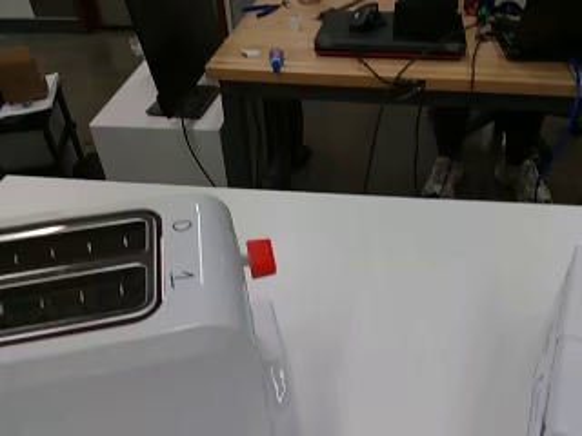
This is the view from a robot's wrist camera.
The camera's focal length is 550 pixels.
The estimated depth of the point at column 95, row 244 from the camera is 37.0 centimeters.
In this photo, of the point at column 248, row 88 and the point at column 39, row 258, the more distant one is the point at column 248, row 88.
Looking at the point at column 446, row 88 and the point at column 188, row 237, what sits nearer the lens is the point at column 188, row 237.
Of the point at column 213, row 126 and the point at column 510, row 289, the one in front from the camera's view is the point at column 510, row 289.
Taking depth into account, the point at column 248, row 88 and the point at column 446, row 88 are 40.8 centimeters apart.
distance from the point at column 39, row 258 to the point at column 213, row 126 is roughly 107.4 centimeters
